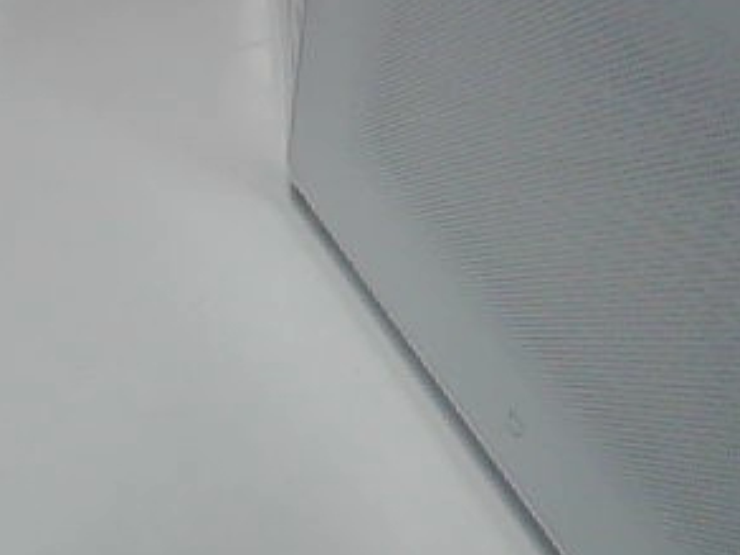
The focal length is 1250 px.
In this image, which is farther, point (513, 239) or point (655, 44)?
point (513, 239)

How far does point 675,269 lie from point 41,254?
26.6 cm

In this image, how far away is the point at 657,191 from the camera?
326mm

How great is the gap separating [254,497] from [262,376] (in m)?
0.06

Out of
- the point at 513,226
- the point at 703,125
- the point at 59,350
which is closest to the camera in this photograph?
the point at 703,125

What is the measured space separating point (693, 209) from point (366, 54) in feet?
0.55

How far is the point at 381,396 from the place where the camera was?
1.490 ft

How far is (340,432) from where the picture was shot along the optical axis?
44.1 centimetres

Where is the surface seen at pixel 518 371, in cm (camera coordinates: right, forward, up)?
(4.8, 41.0, -3.1)

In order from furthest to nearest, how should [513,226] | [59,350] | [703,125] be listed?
[59,350]
[513,226]
[703,125]

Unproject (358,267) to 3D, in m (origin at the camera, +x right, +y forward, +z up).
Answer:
(-0.005, 0.496, 0.004)

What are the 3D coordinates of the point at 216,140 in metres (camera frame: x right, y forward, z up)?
(-0.068, 0.551, 0.060)

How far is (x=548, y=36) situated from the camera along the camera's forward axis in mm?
349

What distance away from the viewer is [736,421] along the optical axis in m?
0.32

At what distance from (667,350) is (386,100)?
0.15 metres

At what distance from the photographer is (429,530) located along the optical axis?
415mm

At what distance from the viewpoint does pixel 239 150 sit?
0.55m

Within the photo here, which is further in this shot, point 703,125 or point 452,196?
point 452,196

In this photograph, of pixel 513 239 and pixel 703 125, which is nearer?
pixel 703 125

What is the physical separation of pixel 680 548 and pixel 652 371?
0.05 m

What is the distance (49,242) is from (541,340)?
21.3 centimetres

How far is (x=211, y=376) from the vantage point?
0.46 metres

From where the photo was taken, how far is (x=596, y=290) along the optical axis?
1.179ft
